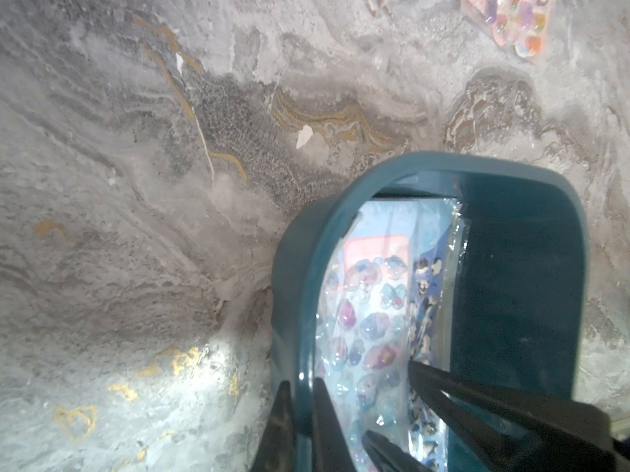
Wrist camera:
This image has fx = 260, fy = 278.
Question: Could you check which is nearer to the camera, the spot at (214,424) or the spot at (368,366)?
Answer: the spot at (214,424)

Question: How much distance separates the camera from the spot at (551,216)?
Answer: 16 centimetres

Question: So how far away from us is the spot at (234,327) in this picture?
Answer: 13 centimetres

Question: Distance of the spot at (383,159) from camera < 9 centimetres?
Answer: no

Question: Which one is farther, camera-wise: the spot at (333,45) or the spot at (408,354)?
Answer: the spot at (408,354)

